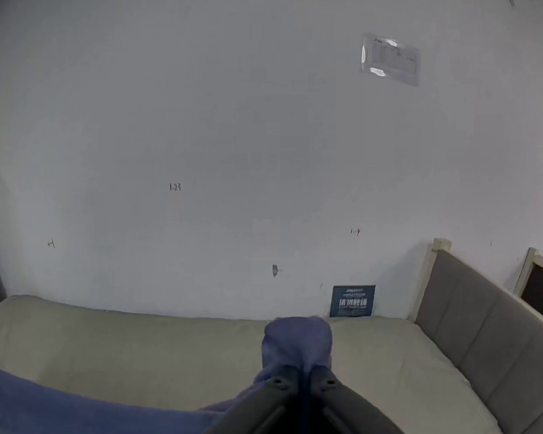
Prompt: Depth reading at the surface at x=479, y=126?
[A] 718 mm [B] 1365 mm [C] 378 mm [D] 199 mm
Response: [A] 718 mm

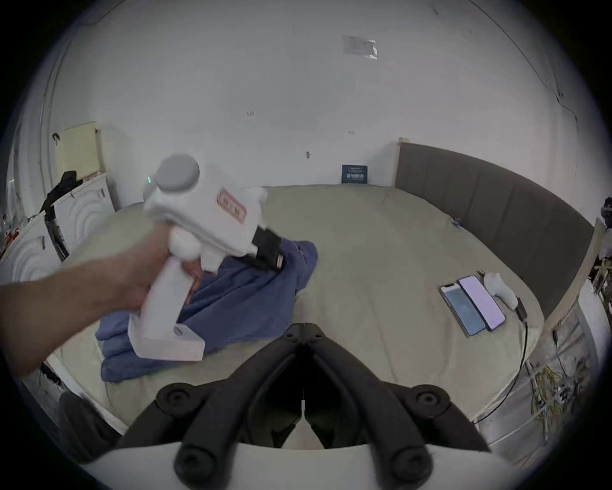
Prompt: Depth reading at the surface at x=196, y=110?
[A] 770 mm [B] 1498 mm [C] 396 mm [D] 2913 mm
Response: [A] 770 mm

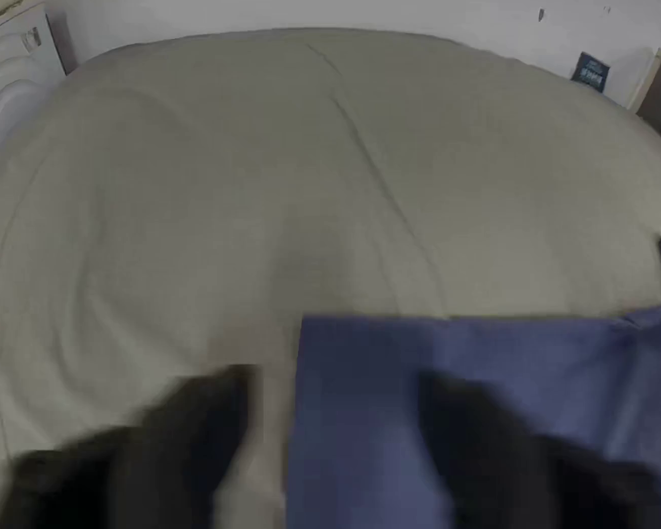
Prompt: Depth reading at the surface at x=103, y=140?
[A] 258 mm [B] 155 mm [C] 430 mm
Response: [A] 258 mm

